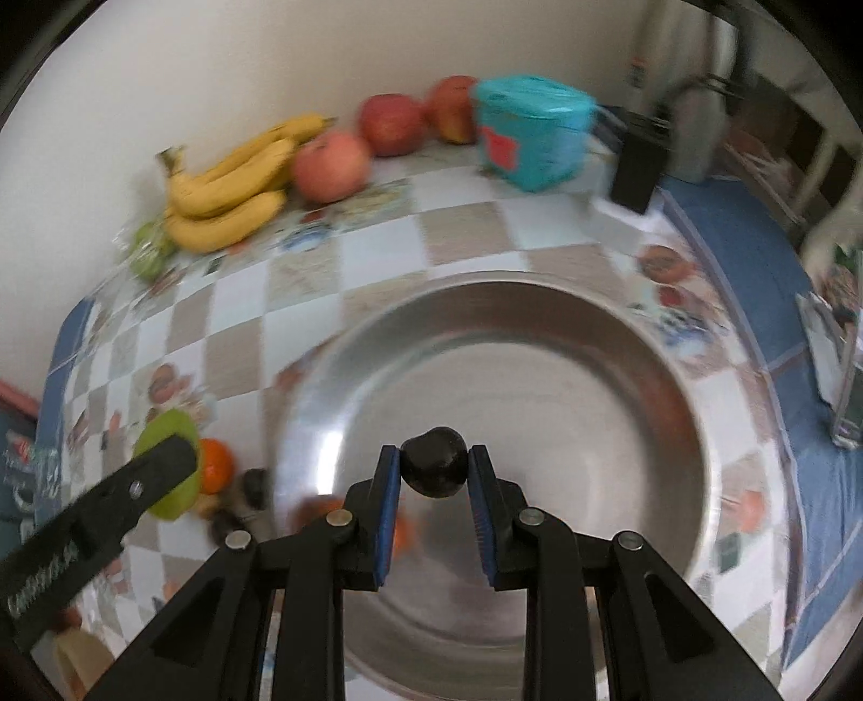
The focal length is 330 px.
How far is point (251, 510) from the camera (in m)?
0.179
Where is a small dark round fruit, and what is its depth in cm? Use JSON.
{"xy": [435, 468], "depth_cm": 11.5}
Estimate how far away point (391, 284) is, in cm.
22.2
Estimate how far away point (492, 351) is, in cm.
19.0
